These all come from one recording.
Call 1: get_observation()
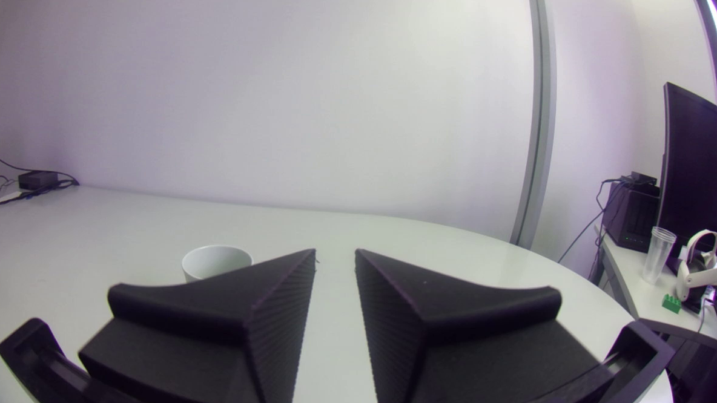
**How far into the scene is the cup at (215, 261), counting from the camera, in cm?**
29.1 cm

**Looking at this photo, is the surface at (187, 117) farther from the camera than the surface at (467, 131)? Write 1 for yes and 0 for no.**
0

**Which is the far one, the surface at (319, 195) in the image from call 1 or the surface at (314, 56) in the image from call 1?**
the surface at (319, 195) in the image from call 1

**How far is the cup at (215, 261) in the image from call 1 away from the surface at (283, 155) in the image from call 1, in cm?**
49.7 cm

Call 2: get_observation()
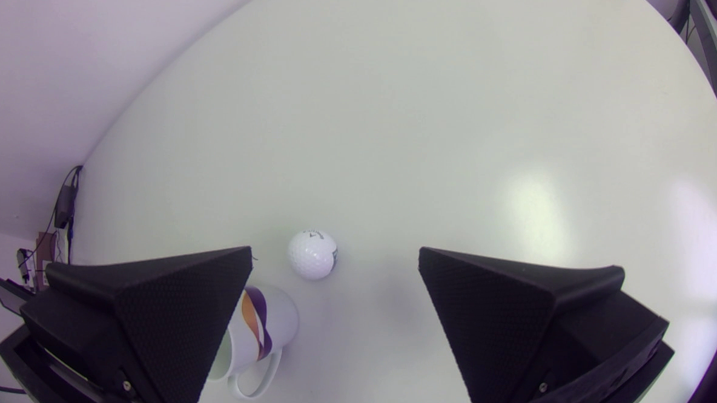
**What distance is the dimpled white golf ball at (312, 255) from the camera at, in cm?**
21.7 cm

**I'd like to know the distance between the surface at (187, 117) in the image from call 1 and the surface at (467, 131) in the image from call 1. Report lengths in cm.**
84.5 cm

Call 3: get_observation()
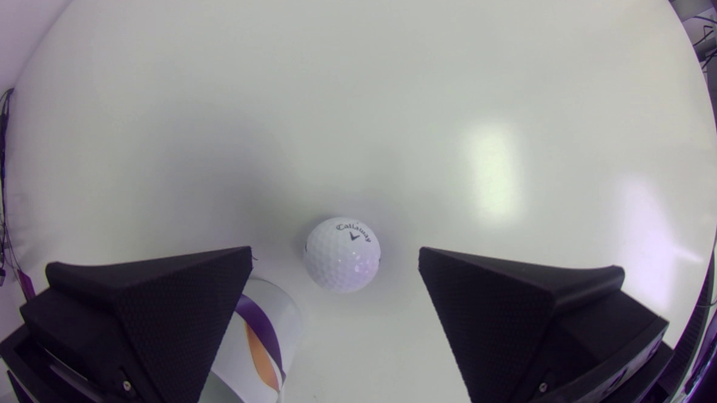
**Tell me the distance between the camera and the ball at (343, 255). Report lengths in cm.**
14.0 cm

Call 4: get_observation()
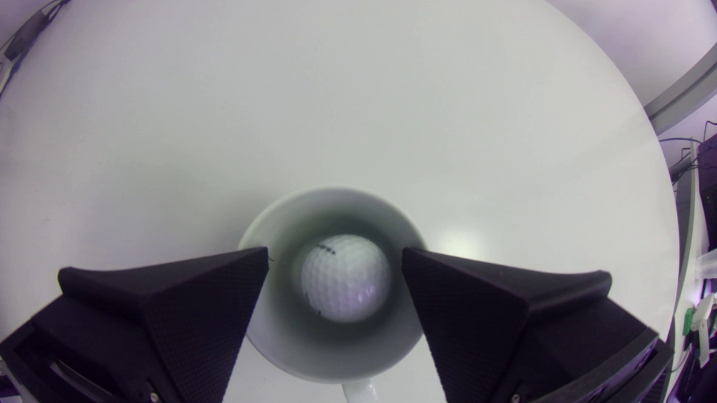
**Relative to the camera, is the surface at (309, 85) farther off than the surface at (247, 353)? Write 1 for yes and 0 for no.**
1

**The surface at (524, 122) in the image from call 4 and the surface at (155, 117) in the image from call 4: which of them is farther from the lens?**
the surface at (524, 122) in the image from call 4

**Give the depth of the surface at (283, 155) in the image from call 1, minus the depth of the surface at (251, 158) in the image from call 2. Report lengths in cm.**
44.2 cm

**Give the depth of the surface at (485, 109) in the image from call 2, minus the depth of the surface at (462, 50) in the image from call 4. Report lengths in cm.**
-4.2 cm

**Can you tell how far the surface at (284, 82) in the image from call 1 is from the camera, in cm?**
68.4 cm

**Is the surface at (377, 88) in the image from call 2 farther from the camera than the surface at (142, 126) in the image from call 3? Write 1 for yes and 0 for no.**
1

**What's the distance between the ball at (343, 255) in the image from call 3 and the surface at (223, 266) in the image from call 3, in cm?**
6.7 cm

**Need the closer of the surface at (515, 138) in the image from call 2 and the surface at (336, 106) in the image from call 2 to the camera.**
the surface at (515, 138) in the image from call 2

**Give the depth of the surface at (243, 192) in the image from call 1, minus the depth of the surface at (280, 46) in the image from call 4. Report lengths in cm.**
51.7 cm

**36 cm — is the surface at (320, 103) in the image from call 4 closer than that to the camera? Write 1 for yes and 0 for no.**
1

